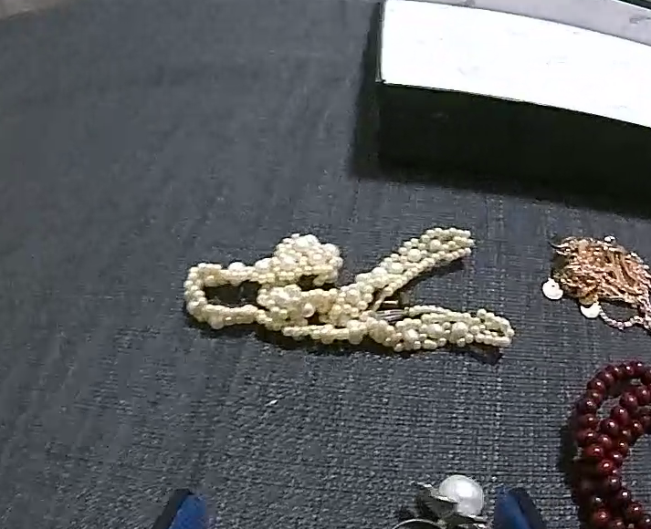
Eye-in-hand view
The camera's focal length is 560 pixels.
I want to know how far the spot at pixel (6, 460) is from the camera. 13cm from the camera.
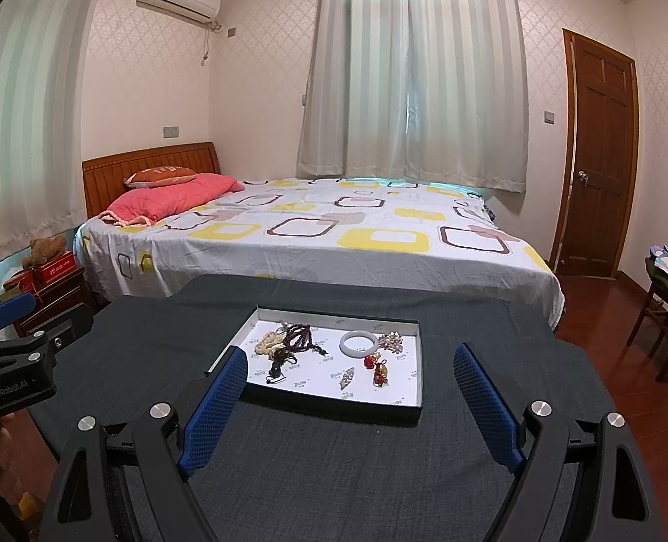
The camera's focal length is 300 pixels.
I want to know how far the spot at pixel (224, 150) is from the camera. 231cm from the camera.
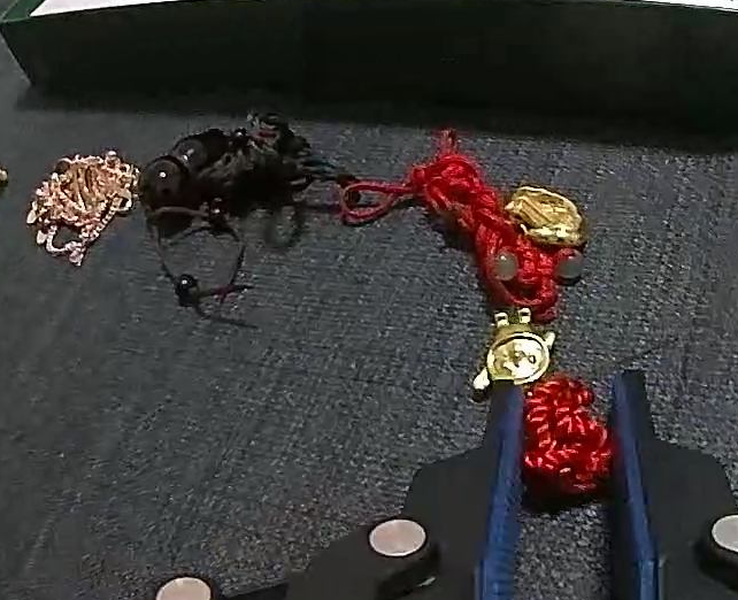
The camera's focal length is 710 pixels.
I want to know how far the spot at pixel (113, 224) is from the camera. 20cm from the camera.
